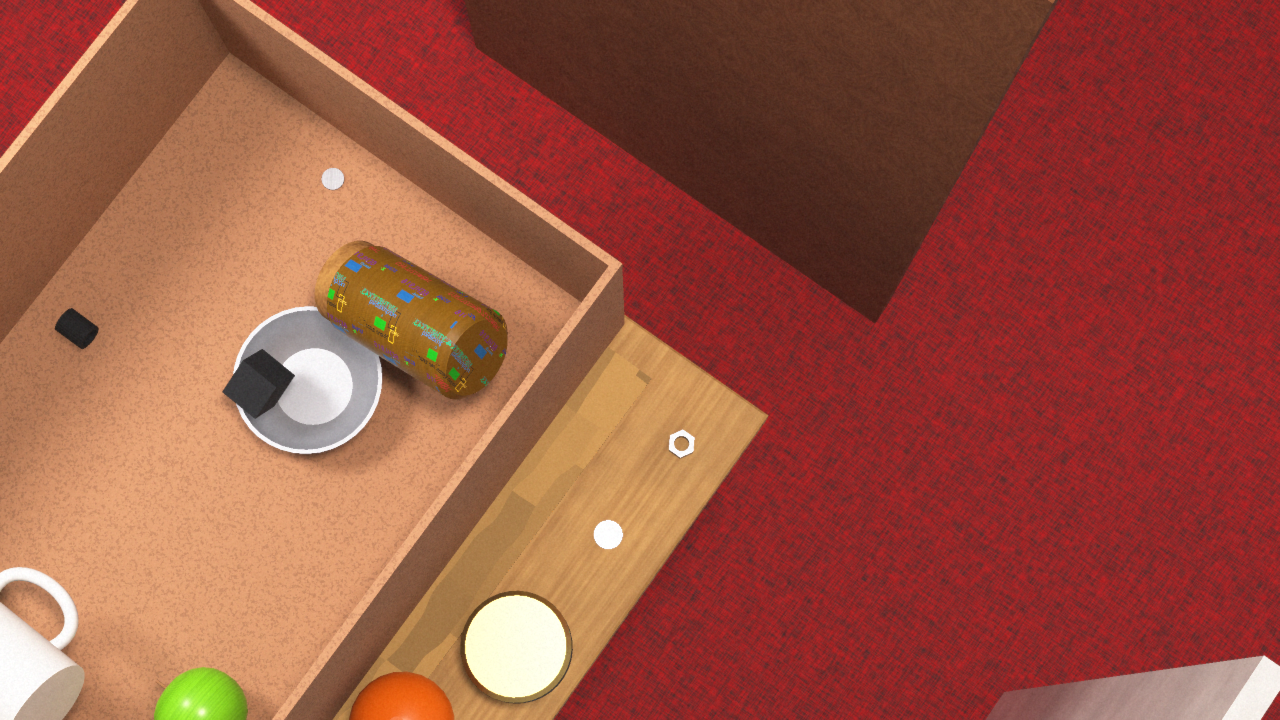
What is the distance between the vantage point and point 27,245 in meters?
1.642

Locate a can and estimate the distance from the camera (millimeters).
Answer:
(516,647), 1642 millimeters

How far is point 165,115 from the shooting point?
172.3cm

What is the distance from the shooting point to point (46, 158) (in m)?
1.572

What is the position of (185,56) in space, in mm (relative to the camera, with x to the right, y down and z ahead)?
(-355, -237, 1683)

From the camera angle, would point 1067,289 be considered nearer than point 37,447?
No

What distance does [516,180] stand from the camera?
2.477 metres

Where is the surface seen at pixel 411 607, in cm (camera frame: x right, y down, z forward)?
(-17.6, 19.1, 166.3)

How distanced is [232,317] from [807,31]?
51.4 cm

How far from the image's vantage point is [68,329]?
169.9cm

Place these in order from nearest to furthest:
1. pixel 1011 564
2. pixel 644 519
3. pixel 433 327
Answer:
1. pixel 433 327
2. pixel 644 519
3. pixel 1011 564

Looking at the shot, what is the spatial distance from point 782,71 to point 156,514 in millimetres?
646

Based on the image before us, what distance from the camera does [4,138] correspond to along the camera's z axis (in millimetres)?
2486

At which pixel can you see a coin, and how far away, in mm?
(332,179), 1739 mm

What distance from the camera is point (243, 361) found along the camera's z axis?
5.380 ft

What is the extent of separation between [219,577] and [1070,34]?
4.232ft

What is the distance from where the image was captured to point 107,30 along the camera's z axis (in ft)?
5.042

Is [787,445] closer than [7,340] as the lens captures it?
No

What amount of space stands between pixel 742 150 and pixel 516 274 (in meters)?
0.501
